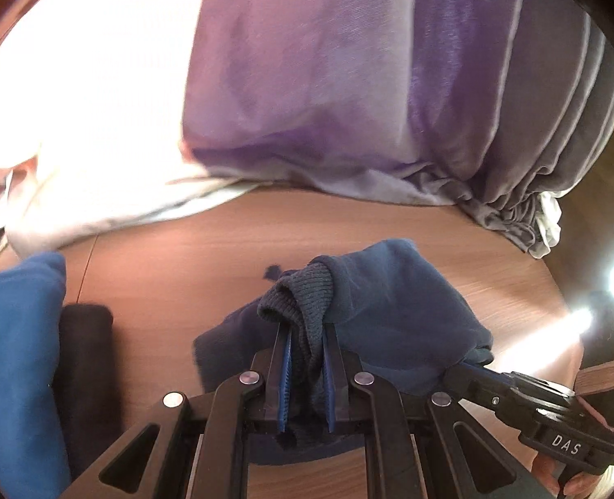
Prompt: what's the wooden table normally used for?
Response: it's used for putting things on while you work or eat.

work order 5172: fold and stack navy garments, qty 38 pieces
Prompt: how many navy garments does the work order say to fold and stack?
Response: 38 pieces

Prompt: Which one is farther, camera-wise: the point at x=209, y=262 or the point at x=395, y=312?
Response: point at x=209, y=262

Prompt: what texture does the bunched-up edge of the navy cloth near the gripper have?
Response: ribbed, knitted lines

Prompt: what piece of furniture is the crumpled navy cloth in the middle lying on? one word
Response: table

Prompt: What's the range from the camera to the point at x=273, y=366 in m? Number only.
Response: 0.077

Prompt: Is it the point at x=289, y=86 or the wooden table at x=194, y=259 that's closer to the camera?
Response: point at x=289, y=86

